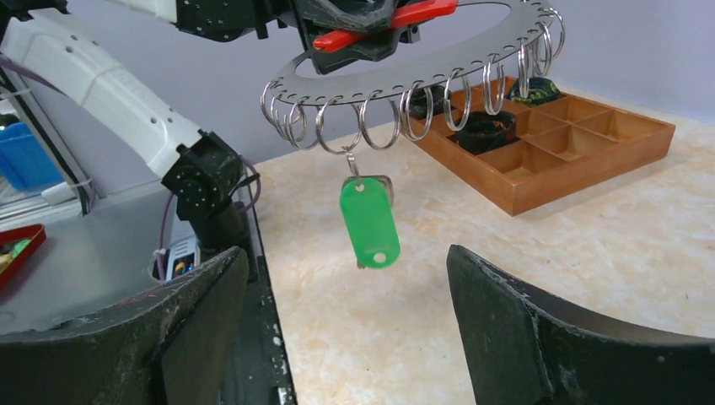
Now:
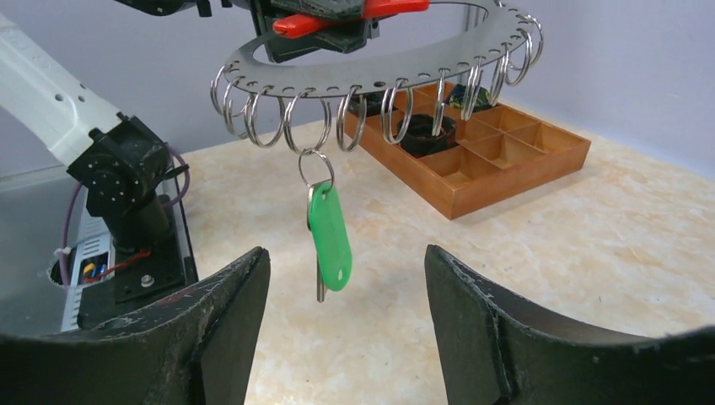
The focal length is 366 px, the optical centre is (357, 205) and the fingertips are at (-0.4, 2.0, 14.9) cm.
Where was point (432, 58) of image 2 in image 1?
[449, 59]
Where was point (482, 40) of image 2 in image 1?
[500, 38]
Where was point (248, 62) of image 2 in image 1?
[291, 77]
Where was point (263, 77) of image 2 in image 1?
[301, 89]
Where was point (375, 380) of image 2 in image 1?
[433, 371]
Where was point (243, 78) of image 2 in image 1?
[285, 91]
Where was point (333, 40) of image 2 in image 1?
[365, 50]
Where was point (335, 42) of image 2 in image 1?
[367, 52]
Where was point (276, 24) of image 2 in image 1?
[316, 41]
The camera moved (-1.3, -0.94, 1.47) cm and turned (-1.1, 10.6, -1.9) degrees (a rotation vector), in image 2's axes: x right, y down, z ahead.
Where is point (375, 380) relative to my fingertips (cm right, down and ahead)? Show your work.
Same point in image 1: (433, 371)
Lens distortion: small
Without the rotation = (433, 371) rotated by (1.1, -10.6, 1.9) degrees = (359, 361)
Disparity in y = 361 − 380 = -19 px
Pixels from centre = 361 − 205 = 156 px
Depth = (focal length × move down − pixels from centre × move ahead) / disparity = (366 × (-0.94) − 156 × 1.47) / (-19) = (-344.04 − 229.32) / (-19) = -573.36 / (-19) = 30.2 cm
Right of the camera = (x − centre x) × depth / focal length = (375 − 357) × 30.2 / 366 = 1.5 cm
Down from the camera = (y − centre y) × depth / focal length = (380 − 205) × 30.2 / 366 = 14.4 cm
From the fingertips = (right, down, depth) − fingertips = (1.5, 14.4, 30.2) − (-0.4, 2.0, 14.9) = (1.9, 12.4, 15.3) cm
Between the fingers? no
